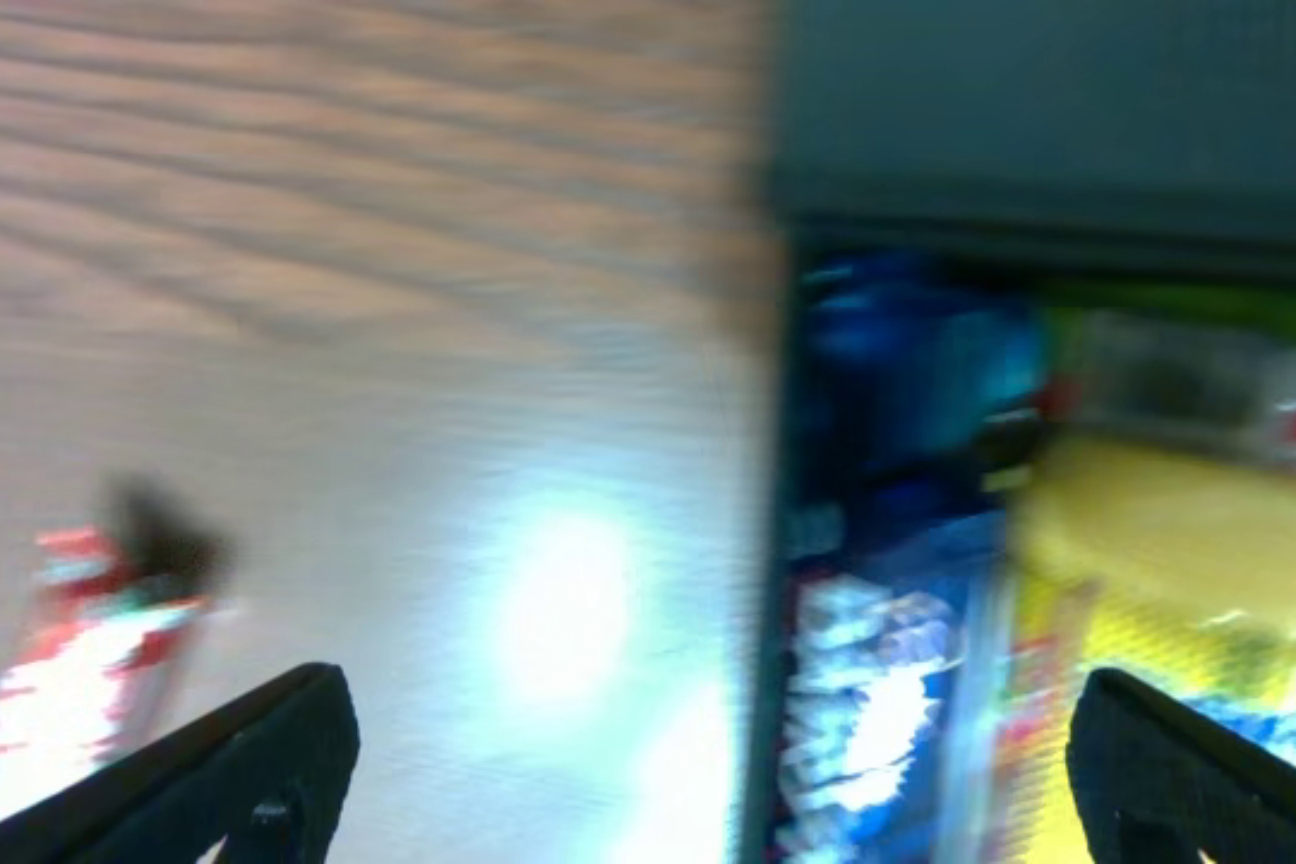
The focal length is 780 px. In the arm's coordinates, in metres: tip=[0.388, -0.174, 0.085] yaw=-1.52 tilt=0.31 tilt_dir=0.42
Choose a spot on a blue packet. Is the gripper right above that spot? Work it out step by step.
Blue packet: at (894, 598)
Where the gripper would land: (746, 512)
Gap right in the picture ≈ 0.029 m
Gap up in the picture ≈ -0.001 m
Picture right, in the arm's axes = (cos(yaw), sin(yaw)) = (cos(-1.52), sin(-1.52)) = (0.051, -0.999)
Picture up, in the arm's axes = (-sin(yaw), cos(yaw)) = (0.999, 0.051)
Move = gap right * picture right + gap up * picture up = 0.029 * (0.051, -0.999) + (-0.001) * (0.999, 0.051) = (0.000, -0.029) m
Goal = tip + move = (0.388, -0.174) + (0.000, -0.029) = (0.388, -0.203) m
Distance to move = sqrt(0.000^2 + (-0.029)^2) = 0.029 m
Lined up (within 0.02 m)? 0.029 >= 0.02, so no
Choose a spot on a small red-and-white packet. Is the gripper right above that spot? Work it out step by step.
Small red-and-white packet: at (70, 678)
Where the gripper would land: (746, 512)
Gap right in the picture ≈ -0.175 m
Gap up in the picture ≈ -0.048 m
Picture right, in the arm's axes = (cos(yaw), sin(yaw)) = (cos(-1.52), sin(-1.52)) = (0.051, -0.999)
Picture up, in the arm's axes = (-sin(yaw), cos(yaw)) = (0.999, 0.051)
Move = gap right * picture right + gap up * picture up = -0.175 * (0.051, -0.999) + (-0.048) * (0.999, 0.051) = (-0.057, 0.172) m
Goal = tip + move = (0.388, -0.174) + (-0.057, 0.172) = (0.331, -0.002) m
Distance to move = sqrt((-0.057)^2 + 0.172^2) = 0.181 m
Lined up (within 0.02 m)? 0.181 >= 0.02, so no
